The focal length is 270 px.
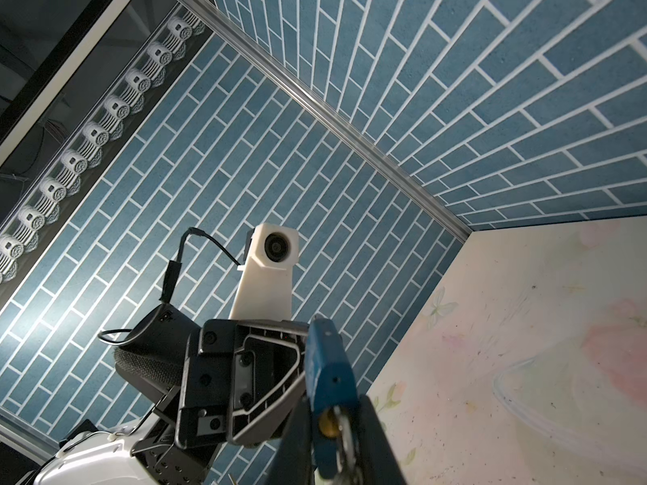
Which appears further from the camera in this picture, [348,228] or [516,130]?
[348,228]

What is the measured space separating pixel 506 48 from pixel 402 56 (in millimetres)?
154

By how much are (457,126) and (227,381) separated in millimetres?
501

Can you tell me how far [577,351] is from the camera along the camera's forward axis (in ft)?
1.06

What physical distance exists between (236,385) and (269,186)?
611 millimetres

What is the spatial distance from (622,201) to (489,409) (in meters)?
0.33

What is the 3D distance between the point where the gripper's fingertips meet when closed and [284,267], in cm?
12.0

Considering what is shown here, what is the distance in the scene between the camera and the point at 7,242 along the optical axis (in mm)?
657

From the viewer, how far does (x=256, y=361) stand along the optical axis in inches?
6.26

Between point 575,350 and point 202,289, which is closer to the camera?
point 575,350

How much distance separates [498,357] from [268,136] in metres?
0.67

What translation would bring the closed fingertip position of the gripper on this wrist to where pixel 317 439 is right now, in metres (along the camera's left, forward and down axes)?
(0.003, -0.020, -0.004)

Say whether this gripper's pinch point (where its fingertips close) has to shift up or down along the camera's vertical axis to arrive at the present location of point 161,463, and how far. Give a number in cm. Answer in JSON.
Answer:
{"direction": "down", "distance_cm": 11.2}

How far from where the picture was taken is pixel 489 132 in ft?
1.44

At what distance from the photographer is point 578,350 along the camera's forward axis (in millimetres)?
325

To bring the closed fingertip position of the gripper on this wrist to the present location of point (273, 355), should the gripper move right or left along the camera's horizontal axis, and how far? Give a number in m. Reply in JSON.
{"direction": "left", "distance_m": 0.032}

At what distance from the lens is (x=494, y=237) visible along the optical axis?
61.3 centimetres

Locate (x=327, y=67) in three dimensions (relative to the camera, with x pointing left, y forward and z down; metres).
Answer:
(-0.010, 0.588, -0.342)

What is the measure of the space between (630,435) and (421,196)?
57.7cm

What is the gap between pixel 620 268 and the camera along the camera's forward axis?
342 mm

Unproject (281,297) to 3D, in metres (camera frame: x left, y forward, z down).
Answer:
(0.031, 0.204, 0.039)

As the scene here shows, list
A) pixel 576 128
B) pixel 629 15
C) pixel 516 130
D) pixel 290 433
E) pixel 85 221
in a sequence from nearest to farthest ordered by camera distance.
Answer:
pixel 290 433, pixel 629 15, pixel 576 128, pixel 516 130, pixel 85 221

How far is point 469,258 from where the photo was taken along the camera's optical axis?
65.0 cm

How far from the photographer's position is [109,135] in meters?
0.68

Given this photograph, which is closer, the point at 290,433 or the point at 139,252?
the point at 290,433

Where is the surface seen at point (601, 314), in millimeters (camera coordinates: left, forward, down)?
(-343, 327, 83)

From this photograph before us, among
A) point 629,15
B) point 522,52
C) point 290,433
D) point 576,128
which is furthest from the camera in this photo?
point 576,128
